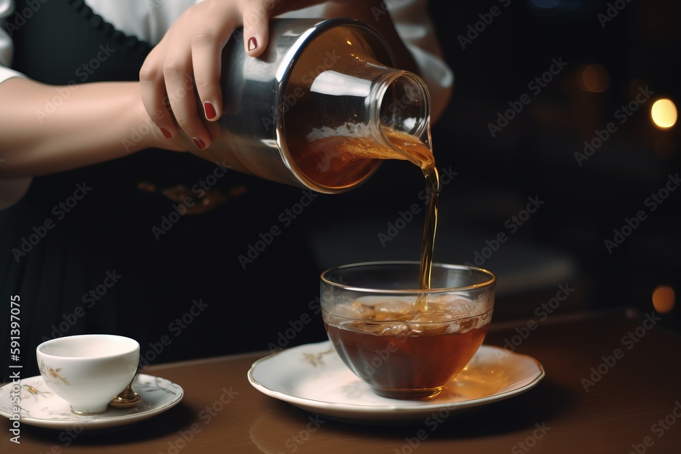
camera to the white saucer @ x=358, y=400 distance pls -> 600 mm
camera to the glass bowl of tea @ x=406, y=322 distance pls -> 578 mm
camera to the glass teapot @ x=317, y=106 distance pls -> 558 mm
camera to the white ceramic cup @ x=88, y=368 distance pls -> 553 mm
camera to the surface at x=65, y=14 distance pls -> 748 mm
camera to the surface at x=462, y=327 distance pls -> 584 mm
